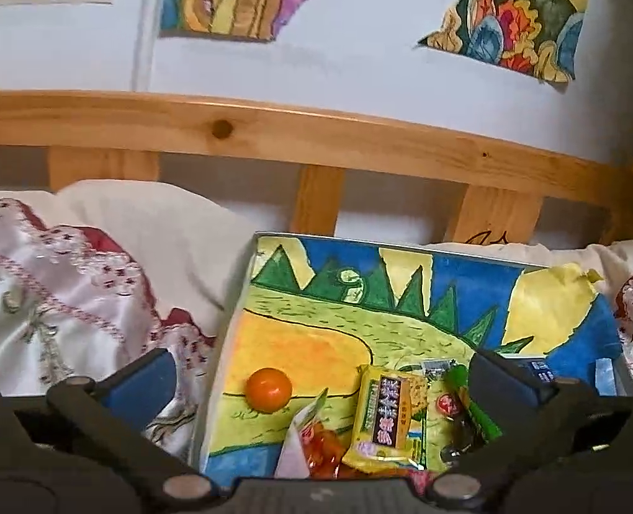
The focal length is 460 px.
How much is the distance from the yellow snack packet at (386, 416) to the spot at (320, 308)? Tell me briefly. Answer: Looks like 0.135 metres.
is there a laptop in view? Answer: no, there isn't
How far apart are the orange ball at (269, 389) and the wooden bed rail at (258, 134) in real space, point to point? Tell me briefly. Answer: It's about 0.243 metres.
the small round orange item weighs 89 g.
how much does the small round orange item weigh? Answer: 89 g
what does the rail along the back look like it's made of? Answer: light-coloured wood
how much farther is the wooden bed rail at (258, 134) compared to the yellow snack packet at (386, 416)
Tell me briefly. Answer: The wooden bed rail at (258, 134) is farther by 0.123 metres.
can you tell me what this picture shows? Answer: a gripper reaches towards a brightly painted box holding snack packets and a small round orange item, with pale fabric and a wooden rail behind it.
